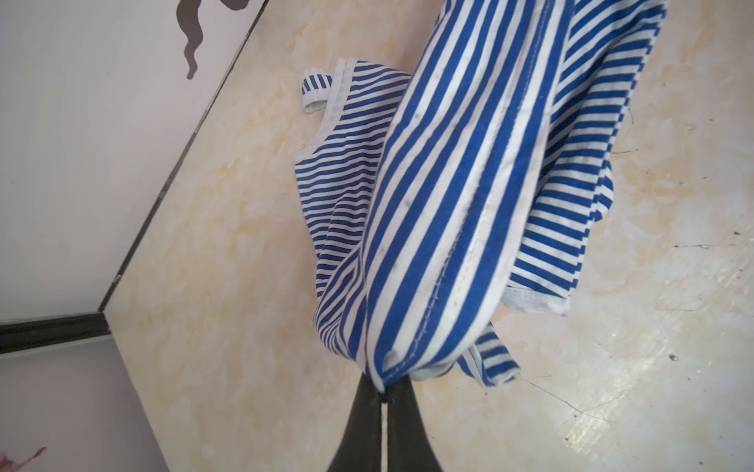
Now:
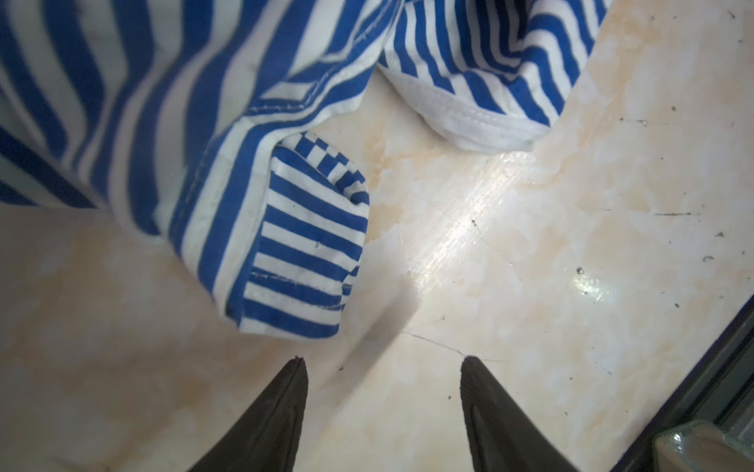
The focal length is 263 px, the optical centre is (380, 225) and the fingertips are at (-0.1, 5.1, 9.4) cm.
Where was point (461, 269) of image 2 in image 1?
[557, 342]
